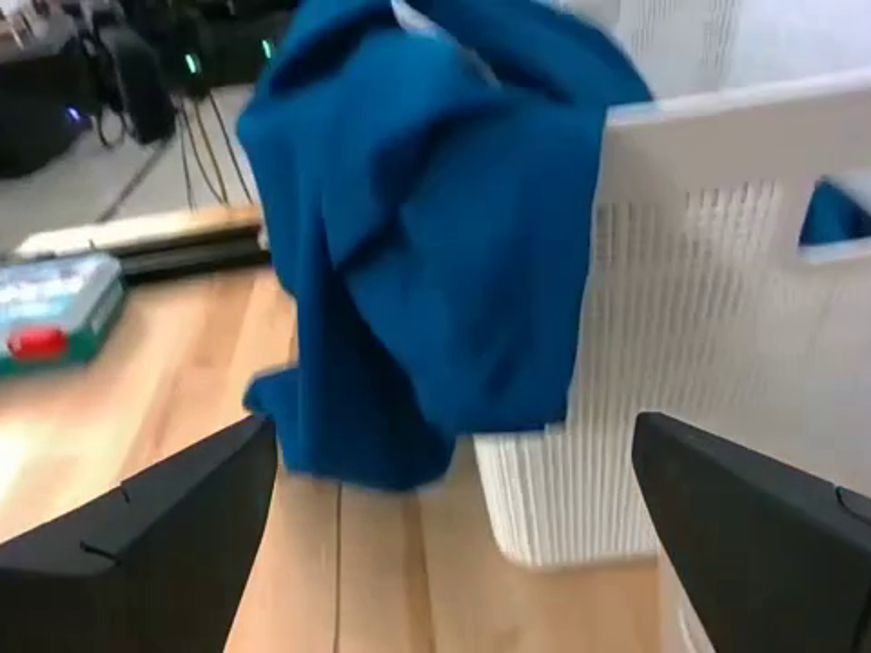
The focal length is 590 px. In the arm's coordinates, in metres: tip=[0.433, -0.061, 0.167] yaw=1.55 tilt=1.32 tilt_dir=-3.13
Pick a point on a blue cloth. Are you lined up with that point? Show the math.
Blue cloth: pixel (427, 236)
Going straight down, the gripper lands: below the picture
Offset right in the picture ≈ -0.002 m
Offset up in the picture ≈ 0.057 m
Picture right, in the arm's axes = (cos(yaw), sin(yaw)) = (cos(1.55), sin(1.55)) = (0.021, 1.000)
Picture up, in the arm's axes = (-sin(yaw), cos(yaw)) = (-1.000, 0.021)
Move = offset right × picture right + offset up × picture up = -0.002 × (0.021, 1.000) + 0.057 × (-1.000, 0.021) = (-0.057, -0.001) m
New position = tip + move = (0.433, -0.061) + (-0.057, -0.001) = (0.376, -0.062) m
Distance to move = √((-0.057)² + (-0.001)²) = 0.057 m
Lined up (within 0.02 m)? 0.057 ≥ 0.02, so no
